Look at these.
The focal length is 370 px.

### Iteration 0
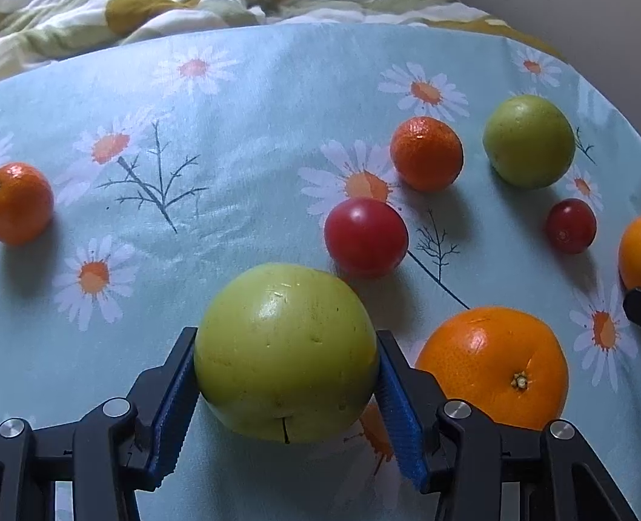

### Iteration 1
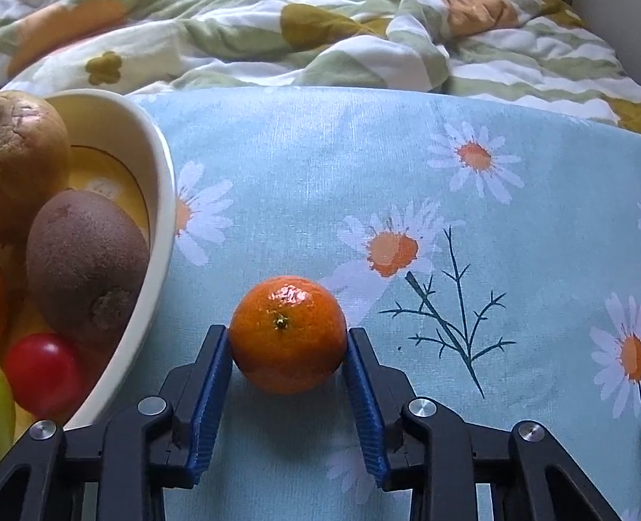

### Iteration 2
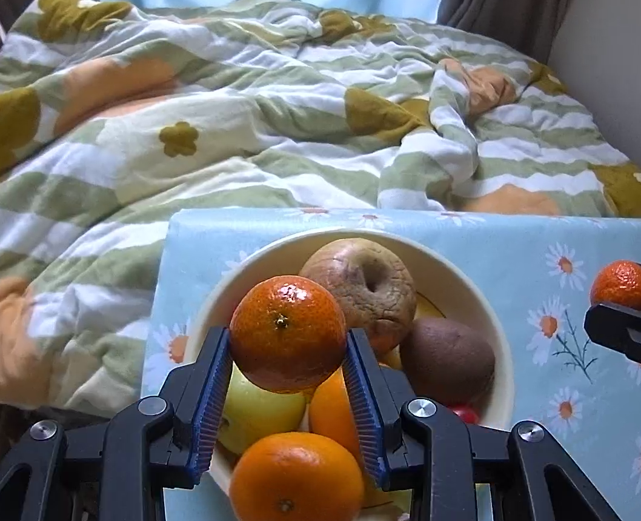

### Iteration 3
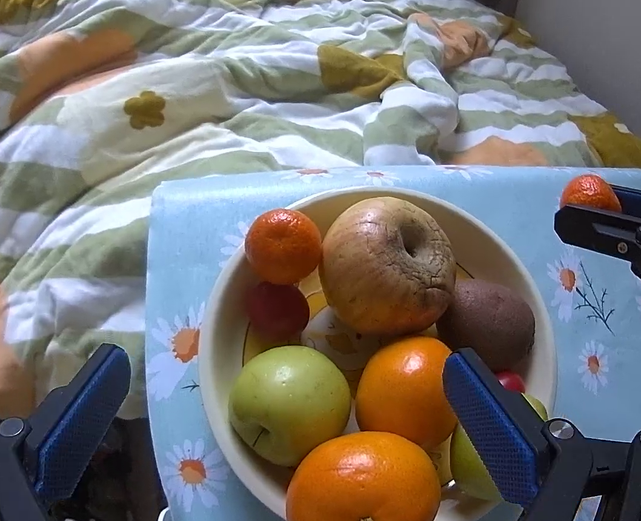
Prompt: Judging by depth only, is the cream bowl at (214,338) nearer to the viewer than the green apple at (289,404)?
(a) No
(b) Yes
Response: a

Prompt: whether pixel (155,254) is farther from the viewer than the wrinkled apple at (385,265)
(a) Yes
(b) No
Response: a

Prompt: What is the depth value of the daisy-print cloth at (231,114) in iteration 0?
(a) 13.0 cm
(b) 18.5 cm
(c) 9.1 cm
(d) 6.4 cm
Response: b

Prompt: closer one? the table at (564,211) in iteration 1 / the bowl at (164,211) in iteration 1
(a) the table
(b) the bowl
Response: b

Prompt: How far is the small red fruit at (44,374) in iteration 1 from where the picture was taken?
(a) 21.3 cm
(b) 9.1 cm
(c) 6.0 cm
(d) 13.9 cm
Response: b

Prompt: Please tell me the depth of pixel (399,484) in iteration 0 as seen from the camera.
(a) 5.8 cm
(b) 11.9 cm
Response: b

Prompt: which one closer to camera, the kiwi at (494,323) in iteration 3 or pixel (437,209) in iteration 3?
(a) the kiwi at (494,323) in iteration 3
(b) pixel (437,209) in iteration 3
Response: a

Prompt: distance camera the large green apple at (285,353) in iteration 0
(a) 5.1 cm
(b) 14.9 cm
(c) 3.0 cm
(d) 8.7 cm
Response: d

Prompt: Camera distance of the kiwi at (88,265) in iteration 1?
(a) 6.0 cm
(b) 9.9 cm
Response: b

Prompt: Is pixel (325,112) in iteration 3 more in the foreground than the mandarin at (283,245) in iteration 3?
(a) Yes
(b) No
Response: b

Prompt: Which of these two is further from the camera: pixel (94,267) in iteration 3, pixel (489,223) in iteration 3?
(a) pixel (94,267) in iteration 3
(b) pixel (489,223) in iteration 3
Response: a

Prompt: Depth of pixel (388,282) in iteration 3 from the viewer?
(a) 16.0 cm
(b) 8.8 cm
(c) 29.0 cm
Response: a

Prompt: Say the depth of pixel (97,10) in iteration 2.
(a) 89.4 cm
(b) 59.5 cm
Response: b

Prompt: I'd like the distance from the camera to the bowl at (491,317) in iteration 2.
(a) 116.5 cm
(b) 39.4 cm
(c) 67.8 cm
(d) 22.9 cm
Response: d

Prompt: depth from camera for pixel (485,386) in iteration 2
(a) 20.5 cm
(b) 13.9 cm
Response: a

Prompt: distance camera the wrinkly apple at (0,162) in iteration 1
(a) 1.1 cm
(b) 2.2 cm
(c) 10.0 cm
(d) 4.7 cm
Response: c

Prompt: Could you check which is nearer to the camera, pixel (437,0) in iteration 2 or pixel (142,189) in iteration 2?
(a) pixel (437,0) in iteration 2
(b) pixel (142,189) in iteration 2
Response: b

